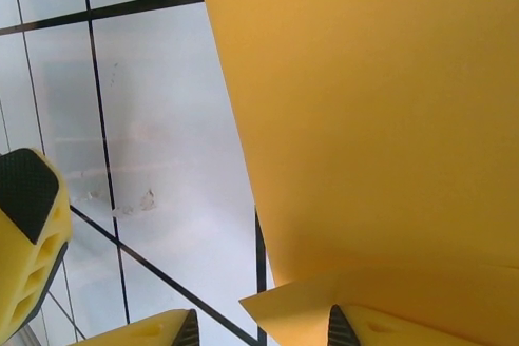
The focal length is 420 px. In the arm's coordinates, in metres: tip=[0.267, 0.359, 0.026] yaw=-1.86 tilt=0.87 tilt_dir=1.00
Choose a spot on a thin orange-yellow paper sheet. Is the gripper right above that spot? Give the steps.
Thin orange-yellow paper sheet: at (407, 62)
Where the gripper would land: (283, 319)
Gap right in the picture ≈ 0.023 m
Gap up in the picture ≈ 0.057 m
Picture right, in the arm's axes = (cos(yaw), sin(yaw)) = (cos(-1.86), sin(-1.86)) = (-0.285, -0.958)
Picture up, in the arm's axes = (-sin(yaw), cos(yaw)) = (0.958, -0.285)
Move = gap right × picture right + gap up × picture up = 0.023 × (-0.285, -0.958) + 0.057 × (0.958, -0.285) = (0.048, -0.038) m
Goal = tip + move = (0.267, 0.359) + (0.048, -0.038) = (0.315, 0.321) m
Distance to move = √(0.048² + (-0.038)²) = 0.061 m
Lined up (within 0.02 m)? 0.061 ≥ 0.02, so no
